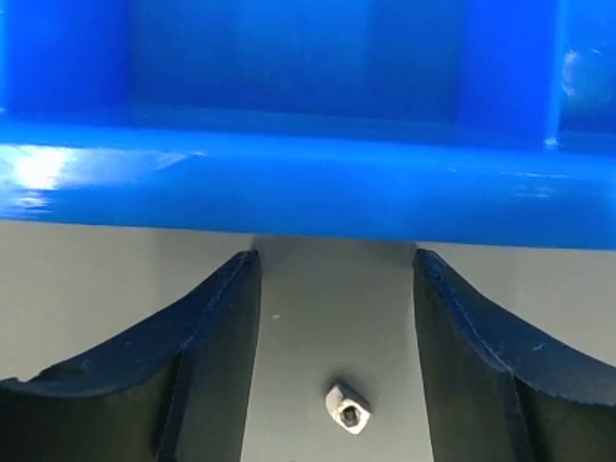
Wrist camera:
For the blue tray seen at column 556, row 65, what's the left/right correction for the gripper?
(A) right: 3.6 centimeters
(B) left: 3.6 centimeters
A

From this vantage point, how far off is the small nut seen at column 347, row 406?
(A) 15.8 centimeters
(B) 27.8 centimeters
A

how much to nudge the hand left or right for the small nut seen at column 347, row 406
Right: 0.4 centimeters

